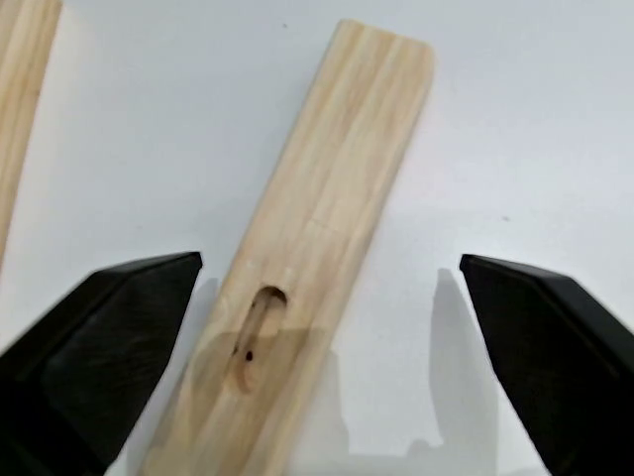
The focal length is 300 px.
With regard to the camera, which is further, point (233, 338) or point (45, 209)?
point (45, 209)

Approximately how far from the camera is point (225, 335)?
0.093m

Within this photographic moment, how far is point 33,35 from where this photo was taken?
14.9 centimetres

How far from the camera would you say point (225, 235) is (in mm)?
122

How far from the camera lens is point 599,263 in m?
0.104

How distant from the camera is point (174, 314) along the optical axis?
0.079 metres

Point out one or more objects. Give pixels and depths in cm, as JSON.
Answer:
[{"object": "loose leg", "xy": [337, 169], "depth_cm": 10.1}]

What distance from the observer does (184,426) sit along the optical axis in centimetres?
8.9

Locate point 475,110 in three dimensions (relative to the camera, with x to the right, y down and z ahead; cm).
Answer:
(6.2, -5.7, 12.2)

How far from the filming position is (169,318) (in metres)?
0.078

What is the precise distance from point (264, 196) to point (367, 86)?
0.175 feet

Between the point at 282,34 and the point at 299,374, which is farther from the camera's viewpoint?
the point at 282,34

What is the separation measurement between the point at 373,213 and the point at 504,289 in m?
0.043

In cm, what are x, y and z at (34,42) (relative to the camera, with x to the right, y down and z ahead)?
(-14.8, -10.7, 14.9)

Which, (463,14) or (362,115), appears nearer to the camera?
(362,115)

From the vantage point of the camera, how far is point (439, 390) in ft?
0.334

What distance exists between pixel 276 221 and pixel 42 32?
6.97 inches

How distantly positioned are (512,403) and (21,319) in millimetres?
184
